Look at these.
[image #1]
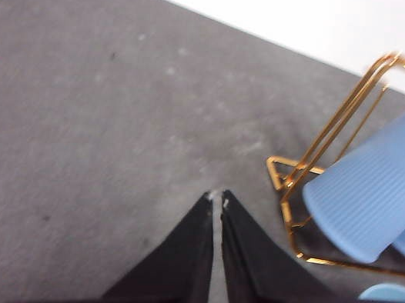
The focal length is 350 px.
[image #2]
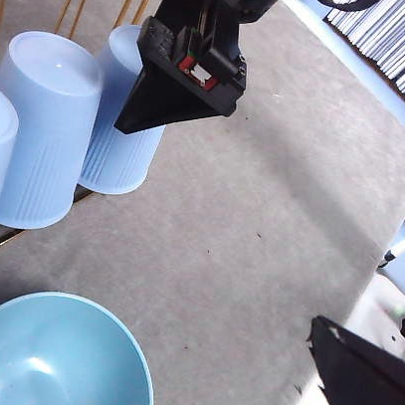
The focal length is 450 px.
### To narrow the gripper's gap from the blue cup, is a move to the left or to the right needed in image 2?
left

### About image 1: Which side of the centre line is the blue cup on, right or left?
right

